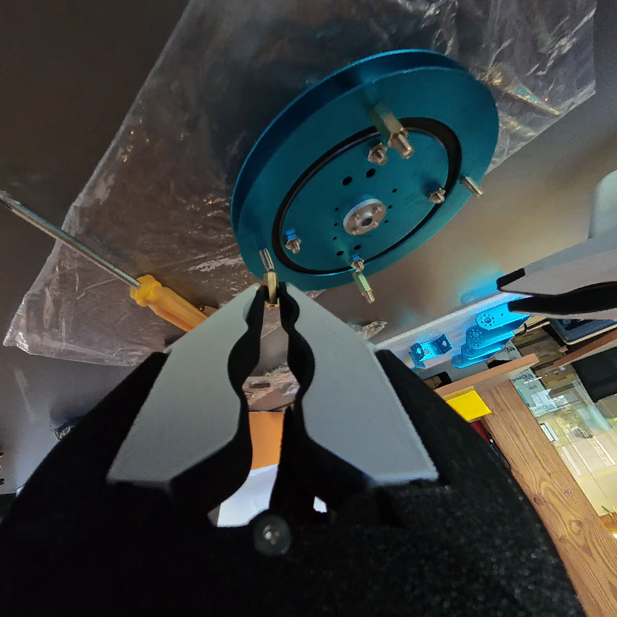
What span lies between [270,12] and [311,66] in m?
0.02

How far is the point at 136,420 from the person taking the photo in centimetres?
7.0

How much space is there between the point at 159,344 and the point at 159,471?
205 mm

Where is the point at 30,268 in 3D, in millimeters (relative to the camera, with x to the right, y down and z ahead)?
(-131, -18, 146)

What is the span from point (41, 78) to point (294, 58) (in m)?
0.08

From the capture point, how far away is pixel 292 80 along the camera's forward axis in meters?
0.12

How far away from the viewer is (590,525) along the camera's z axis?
2.21 meters

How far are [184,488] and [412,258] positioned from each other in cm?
24.7

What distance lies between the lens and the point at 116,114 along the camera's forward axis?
0.11 m

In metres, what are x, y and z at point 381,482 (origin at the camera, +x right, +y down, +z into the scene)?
(0.013, 0.033, 0.063)

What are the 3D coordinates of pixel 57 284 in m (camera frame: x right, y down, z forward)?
(-0.128, -0.012, 0.159)

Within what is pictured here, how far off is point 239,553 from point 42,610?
26 millimetres

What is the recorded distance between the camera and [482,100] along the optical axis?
132 millimetres

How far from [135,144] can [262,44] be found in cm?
5.5

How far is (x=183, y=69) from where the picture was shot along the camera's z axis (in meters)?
0.11

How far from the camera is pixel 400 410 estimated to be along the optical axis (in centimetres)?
7.9

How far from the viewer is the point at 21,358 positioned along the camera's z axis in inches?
7.85

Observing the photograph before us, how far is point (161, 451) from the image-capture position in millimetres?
64
